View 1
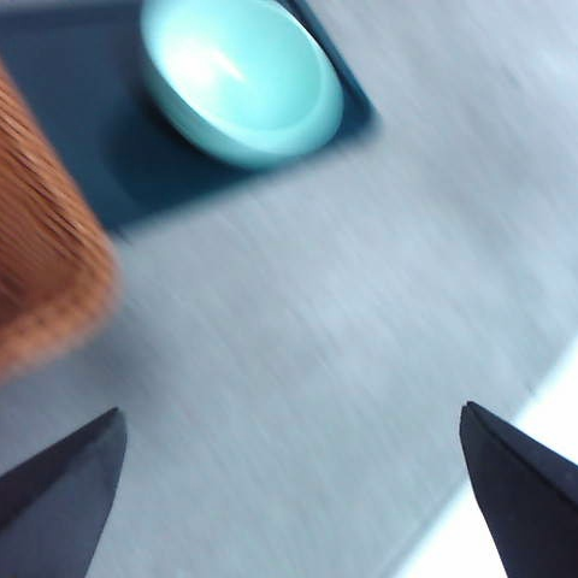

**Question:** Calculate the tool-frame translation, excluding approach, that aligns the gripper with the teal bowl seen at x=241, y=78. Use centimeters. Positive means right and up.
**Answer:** [-4.0, 7.5]

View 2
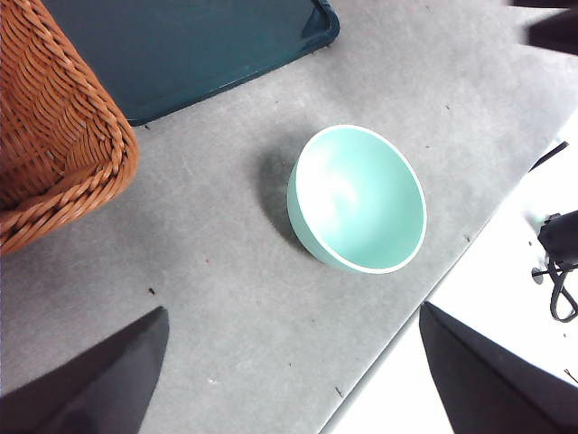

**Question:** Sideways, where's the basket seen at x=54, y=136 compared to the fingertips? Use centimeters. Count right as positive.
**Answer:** -15.1

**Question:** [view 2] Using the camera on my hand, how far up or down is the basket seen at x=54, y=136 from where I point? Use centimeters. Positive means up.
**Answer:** 2.9

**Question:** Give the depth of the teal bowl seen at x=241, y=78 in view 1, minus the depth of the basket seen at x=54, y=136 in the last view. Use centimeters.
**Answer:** 13.8

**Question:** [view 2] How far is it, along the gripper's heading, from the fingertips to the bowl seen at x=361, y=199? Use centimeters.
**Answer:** 25.4

